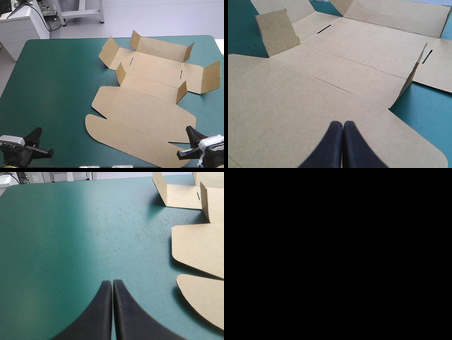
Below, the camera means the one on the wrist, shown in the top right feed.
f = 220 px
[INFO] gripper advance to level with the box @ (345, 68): 31.9 centimeters
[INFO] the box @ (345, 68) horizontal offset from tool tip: right: 0.8 centimeters
